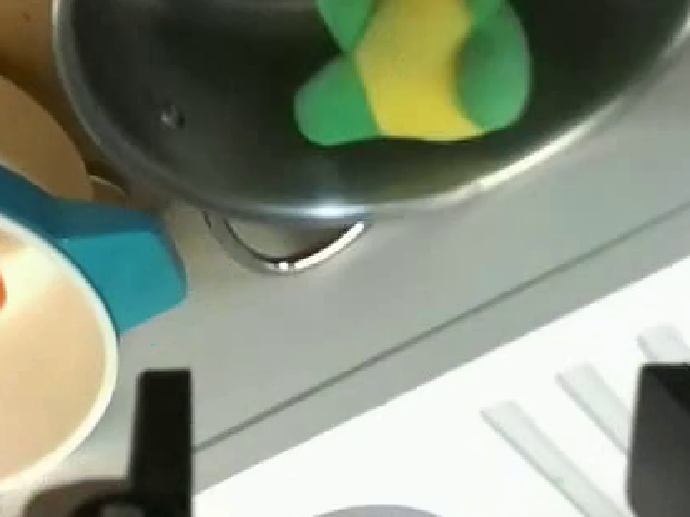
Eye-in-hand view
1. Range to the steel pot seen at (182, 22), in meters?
0.264
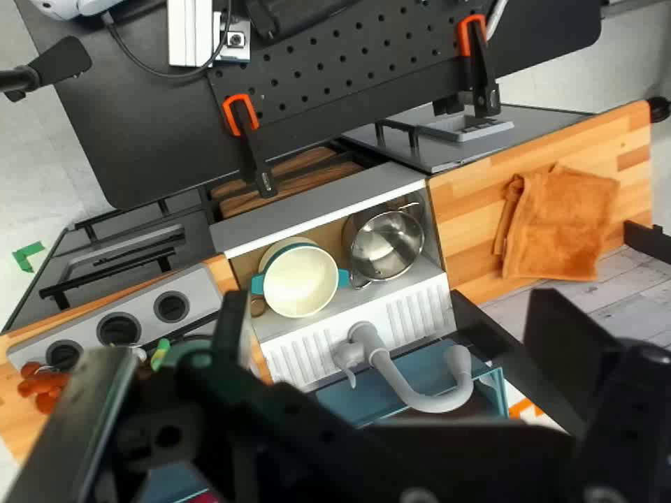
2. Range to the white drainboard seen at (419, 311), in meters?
0.852
